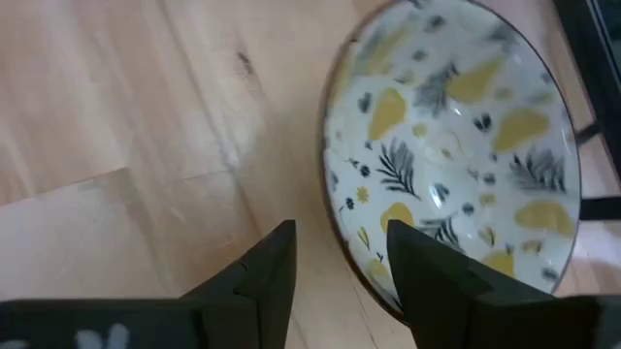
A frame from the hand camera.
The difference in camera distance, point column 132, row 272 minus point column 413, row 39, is -2 cm.
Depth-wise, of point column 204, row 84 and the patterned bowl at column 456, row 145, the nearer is point column 204, row 84.
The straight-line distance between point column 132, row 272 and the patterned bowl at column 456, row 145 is 15 cm.
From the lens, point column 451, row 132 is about 16 cm away.
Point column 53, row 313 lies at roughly 4 cm from the camera.
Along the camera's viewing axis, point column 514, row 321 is 5 cm out.
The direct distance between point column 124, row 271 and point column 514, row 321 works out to 11 cm.
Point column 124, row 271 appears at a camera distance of 10 cm.
